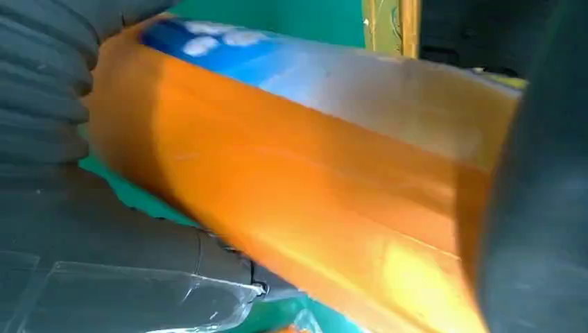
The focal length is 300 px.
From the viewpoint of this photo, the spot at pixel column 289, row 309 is 41.5 cm away.
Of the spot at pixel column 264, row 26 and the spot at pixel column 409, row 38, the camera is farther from the spot at pixel column 409, row 38.
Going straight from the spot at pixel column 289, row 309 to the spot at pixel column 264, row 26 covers 36.1 cm.
